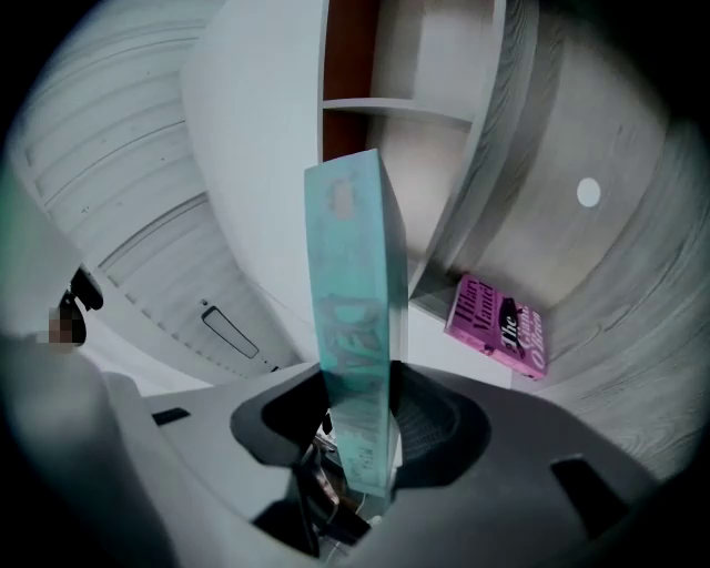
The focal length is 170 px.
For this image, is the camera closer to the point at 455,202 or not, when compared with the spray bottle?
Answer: I can't tell, because I don't see any spray bottle.
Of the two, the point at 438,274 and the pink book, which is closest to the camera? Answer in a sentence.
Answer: The pink book sits closer.
